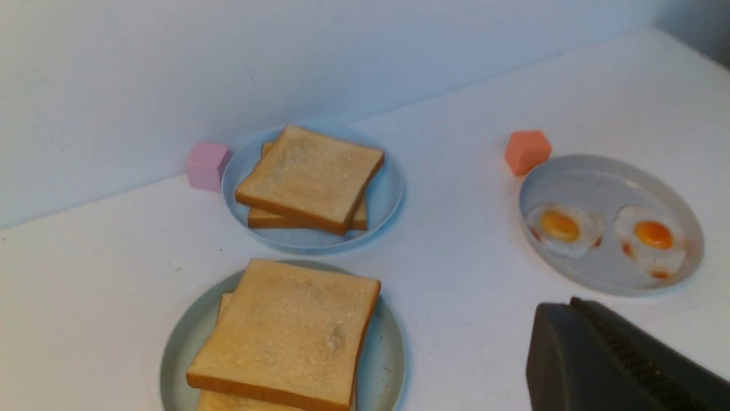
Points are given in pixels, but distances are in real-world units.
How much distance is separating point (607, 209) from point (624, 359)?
0.525m

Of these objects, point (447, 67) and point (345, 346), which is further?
point (447, 67)

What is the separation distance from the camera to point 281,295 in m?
0.401

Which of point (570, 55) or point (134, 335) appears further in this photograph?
point (570, 55)

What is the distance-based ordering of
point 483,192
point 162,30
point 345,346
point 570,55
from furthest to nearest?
point 570,55 → point 483,192 → point 162,30 → point 345,346

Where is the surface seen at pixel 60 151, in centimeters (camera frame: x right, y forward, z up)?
(-29.2, 49.1, 5.7)

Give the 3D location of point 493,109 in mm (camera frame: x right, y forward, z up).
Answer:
(170, 708, 141)

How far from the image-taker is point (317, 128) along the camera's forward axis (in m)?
0.614

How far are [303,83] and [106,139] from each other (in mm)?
209

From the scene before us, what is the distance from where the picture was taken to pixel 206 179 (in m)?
0.535

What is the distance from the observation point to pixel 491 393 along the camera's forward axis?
41.5 centimetres

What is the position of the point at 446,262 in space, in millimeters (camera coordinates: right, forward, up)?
(77, 511, -50)

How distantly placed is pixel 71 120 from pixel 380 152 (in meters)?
0.294

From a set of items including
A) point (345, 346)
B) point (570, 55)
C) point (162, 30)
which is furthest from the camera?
point (570, 55)

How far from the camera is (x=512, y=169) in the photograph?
603mm

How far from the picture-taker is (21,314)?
43.0 cm

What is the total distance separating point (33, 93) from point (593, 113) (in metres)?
0.652

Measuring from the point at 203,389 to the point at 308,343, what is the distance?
0.269 feet

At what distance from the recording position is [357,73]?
1.991 feet

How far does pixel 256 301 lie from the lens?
395mm

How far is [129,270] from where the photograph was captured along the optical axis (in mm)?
471

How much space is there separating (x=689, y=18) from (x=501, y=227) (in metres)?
0.626

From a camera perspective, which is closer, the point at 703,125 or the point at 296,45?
the point at 296,45
